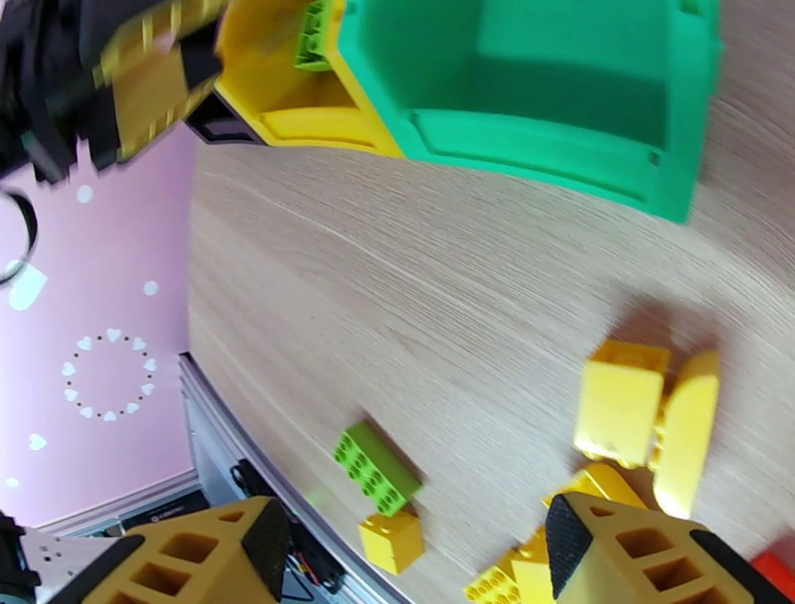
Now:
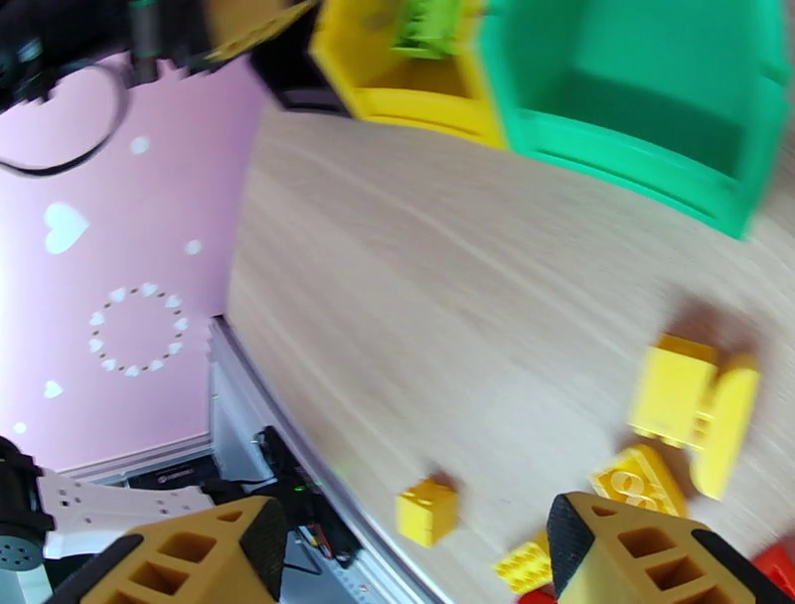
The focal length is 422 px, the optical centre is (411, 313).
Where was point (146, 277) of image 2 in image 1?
[109, 323]
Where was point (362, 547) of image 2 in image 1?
[345, 572]
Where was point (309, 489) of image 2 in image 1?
[288, 518]
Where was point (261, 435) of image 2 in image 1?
[235, 469]
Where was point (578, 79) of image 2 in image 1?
[481, 66]
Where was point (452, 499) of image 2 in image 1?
[415, 523]
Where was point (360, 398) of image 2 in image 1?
[315, 428]
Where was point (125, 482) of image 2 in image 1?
[119, 525]
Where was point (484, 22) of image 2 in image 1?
[344, 23]
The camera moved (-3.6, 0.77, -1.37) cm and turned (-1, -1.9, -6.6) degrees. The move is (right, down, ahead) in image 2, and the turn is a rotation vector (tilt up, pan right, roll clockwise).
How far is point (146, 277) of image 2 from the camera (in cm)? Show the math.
Same point in image 1: (109, 323)
Lens distortion: too large to triangulate
Depth by eye ≈ 49.8 cm
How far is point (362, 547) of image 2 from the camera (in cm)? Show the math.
Same point in image 1: (345, 572)
Lens distortion: too large to triangulate
Depth by eye ≈ 40.1 cm
